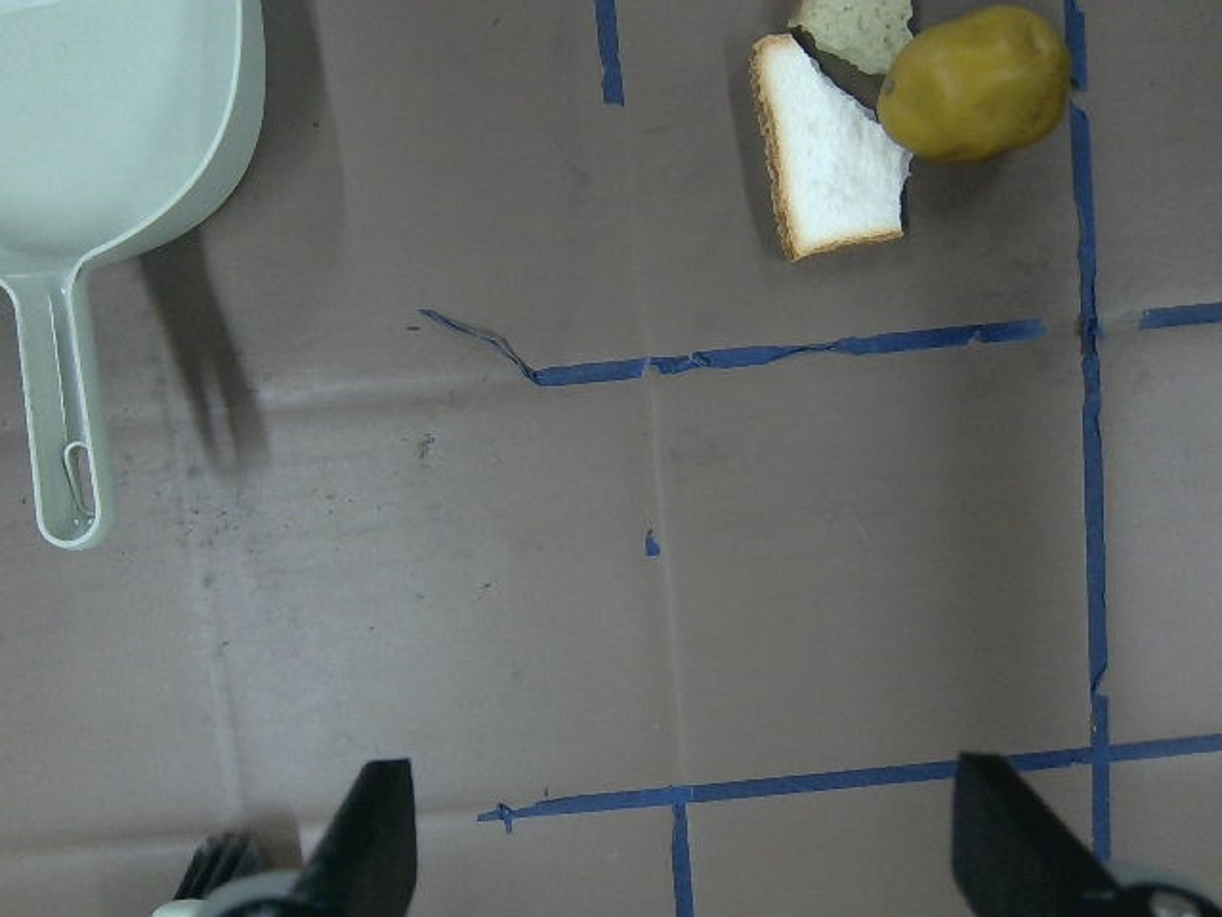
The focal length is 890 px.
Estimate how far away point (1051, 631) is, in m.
0.487
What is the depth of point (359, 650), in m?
0.488
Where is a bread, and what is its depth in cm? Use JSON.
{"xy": [837, 172], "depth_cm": 44.2}
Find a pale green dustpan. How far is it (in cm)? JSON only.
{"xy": [128, 96], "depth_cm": 45.1}
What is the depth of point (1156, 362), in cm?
47.0
